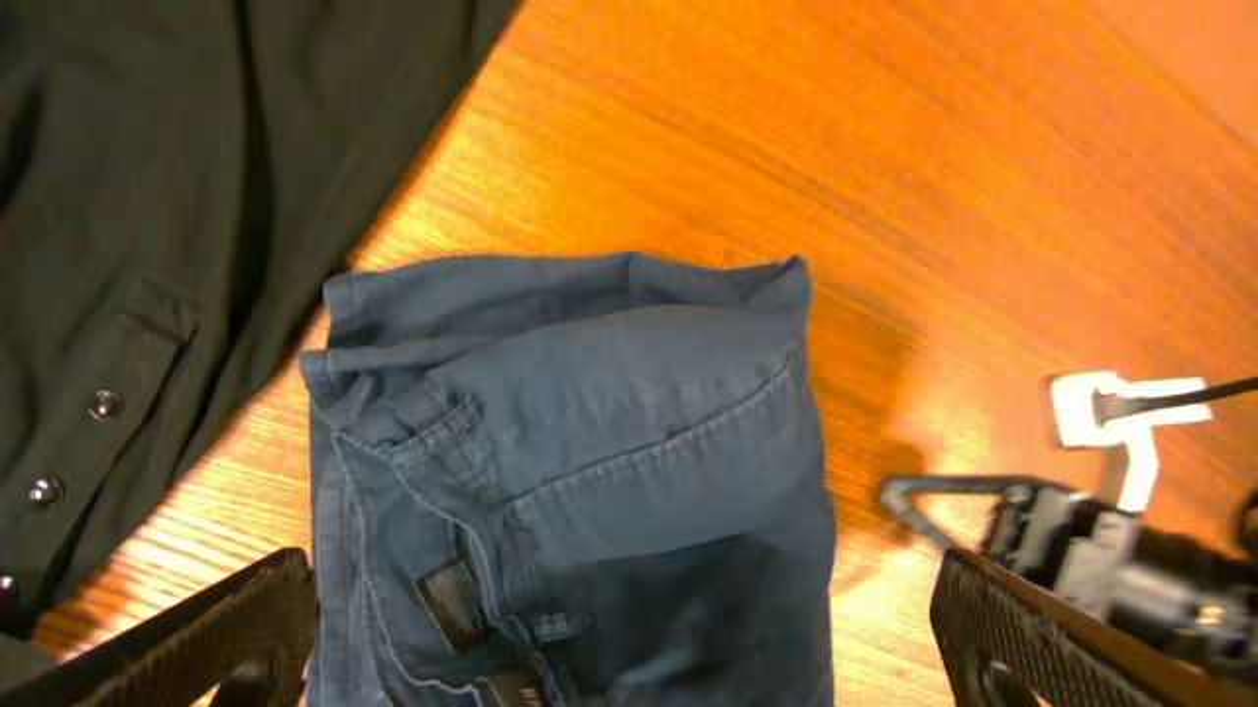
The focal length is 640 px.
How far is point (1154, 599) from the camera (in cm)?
28.5
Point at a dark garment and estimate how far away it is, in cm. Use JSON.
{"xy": [217, 120], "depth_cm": 26.1}
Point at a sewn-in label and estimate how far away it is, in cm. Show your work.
Position in the image: (447, 586)
Edge pixels: (436, 569), (476, 641)
Apparent span = sqrt((476 - 436)^2 + (641 - 569)^2) = 82 px
Real span ≈ 3.9 cm
Depth = focal length * real span / apparent span = 640 * 3.9 / 82 = 30.4 cm
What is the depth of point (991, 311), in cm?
41.9
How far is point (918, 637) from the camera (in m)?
0.403
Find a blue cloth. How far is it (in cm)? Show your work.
Position in the image: (565, 431)
Edge pixels: (313, 481), (822, 481)
Apparent span = 822 - 313 = 509 px
Real span ≈ 24.7 cm
Depth = focal length * real span / apparent span = 640 * 24.7 / 509 = 31.1 cm
